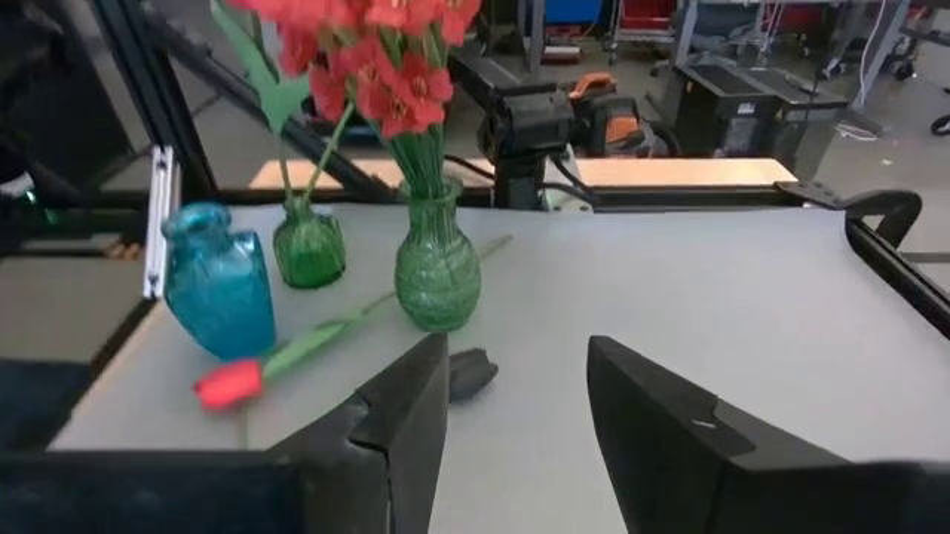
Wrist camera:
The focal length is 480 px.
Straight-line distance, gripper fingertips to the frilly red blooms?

About 18.7 cm.

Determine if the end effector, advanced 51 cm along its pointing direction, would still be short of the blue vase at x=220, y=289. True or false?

False.

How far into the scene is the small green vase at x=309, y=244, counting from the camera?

About 45.2 cm.

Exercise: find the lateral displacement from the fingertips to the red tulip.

Left 18.9 cm.

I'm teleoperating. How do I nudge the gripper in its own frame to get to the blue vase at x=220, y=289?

Left 19.7 cm, down 7.9 cm, forward 22.1 cm.

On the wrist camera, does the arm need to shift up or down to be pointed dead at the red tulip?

Down.

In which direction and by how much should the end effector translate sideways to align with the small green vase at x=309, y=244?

Left 17.0 cm.

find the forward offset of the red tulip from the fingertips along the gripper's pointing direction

About 19.8 cm.

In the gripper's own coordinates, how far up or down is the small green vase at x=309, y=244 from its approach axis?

Down 8.0 cm.

